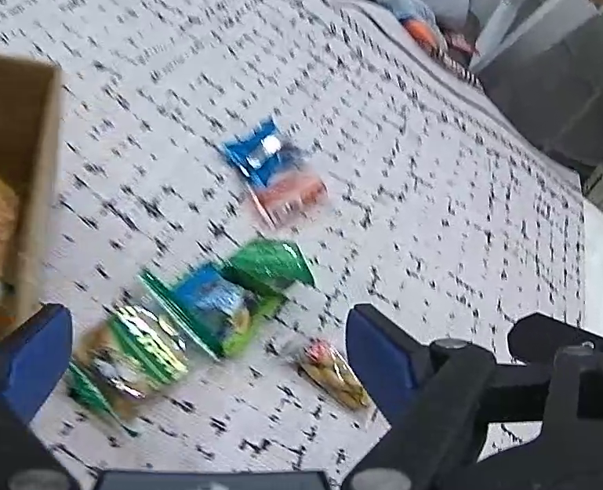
Query: Which object lies further away from the lens, the point at (367,278) or the point at (87,285)?
Result: The point at (367,278)
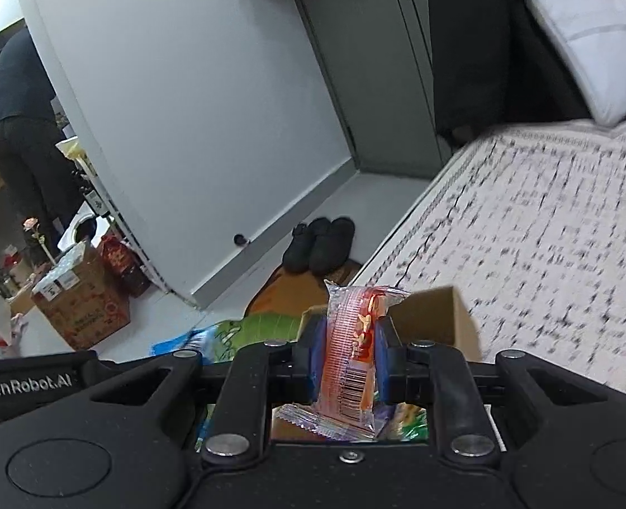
Query: Which object lies further away from the lens, the point at (559,22) or the point at (156,222)?
Result: The point at (156,222)
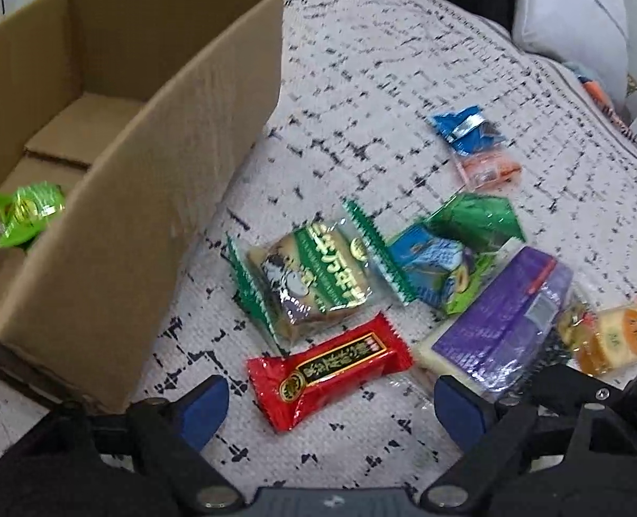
Query: Which object lies further away from the lens, the point at (55,137) or the point at (115,247)?
Result: The point at (55,137)
